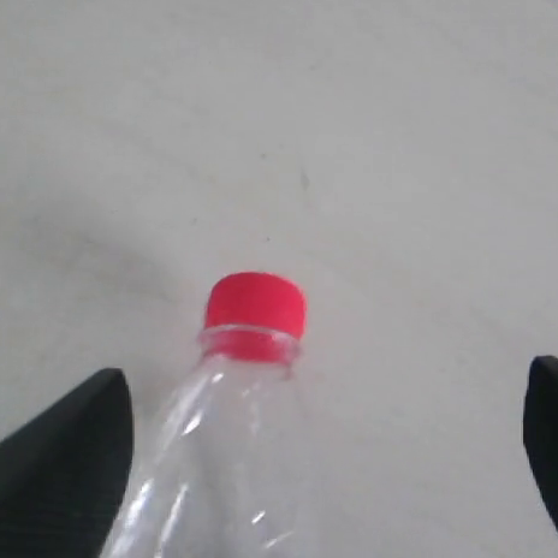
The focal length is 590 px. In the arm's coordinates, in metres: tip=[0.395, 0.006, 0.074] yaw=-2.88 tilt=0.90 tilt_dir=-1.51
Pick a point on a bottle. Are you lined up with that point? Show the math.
Bottle: pixel (220, 463)
Where the gripper would land if it went straight down: (255, 474)
Offset right in the picture ≈ -0.012 m
Offset up in the picture ≈ 0.003 m
Picture right, in the arm's axes = (cos(yaw), sin(yaw)) = (cos(-2.88), sin(-2.88)) = (-0.966, -0.259)
Picture up, in the arm's axes = (-sin(yaw), cos(yaw)) = (0.259, -0.966)
Move = offset right * picture right + offset up * picture up = -0.012 * (-0.966, -0.259) + 0.003 * (0.259, -0.966) = (0.012, 0.000) m
New position = tip + move = (0.395, 0.006) + (0.012, 0.000) = (0.407, 0.006) m
Length of the move = sqrt(0.012^2 + 0.000^2) = 0.012 m
Lined up (within 0.02 m)? 0.012 < 0.02, so yes
